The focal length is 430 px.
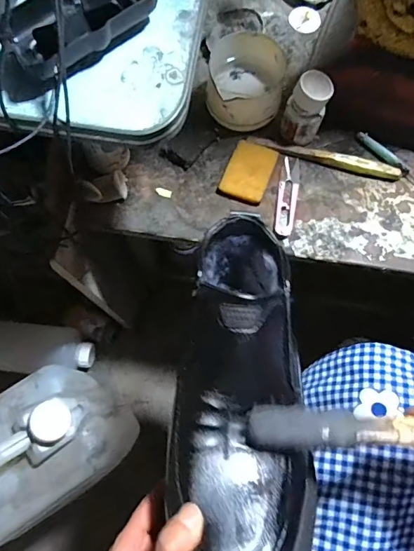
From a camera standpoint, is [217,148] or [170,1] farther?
[217,148]

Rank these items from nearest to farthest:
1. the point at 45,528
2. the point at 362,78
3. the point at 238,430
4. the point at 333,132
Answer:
the point at 238,430, the point at 362,78, the point at 333,132, the point at 45,528

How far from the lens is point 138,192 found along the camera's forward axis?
1.587 feet

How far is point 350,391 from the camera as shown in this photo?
387mm

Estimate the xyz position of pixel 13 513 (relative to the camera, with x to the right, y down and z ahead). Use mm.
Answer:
(-220, 271, 486)

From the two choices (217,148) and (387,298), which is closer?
(217,148)

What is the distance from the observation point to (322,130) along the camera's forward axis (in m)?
0.511

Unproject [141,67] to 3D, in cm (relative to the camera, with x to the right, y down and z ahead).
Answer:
(-4.7, -15.0, 30.7)

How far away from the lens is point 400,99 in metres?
0.463

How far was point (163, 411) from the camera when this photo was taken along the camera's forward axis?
0.783 meters

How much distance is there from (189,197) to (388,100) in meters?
0.243

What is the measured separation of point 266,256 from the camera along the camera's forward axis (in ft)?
1.219

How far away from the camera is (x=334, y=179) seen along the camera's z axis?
1.631 ft

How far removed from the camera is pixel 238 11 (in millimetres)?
531

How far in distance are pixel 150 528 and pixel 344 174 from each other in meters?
0.409

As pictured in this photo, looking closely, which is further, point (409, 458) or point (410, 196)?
point (410, 196)

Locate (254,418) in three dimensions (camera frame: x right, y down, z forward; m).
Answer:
(0.032, 0.097, 0.288)

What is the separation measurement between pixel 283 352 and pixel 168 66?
0.225 m

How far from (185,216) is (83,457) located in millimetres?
304

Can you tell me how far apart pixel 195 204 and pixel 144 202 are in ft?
0.189

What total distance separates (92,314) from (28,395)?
0.268m

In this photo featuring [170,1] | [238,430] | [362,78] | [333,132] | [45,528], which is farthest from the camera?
[45,528]

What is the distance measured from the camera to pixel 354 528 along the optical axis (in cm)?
34.1
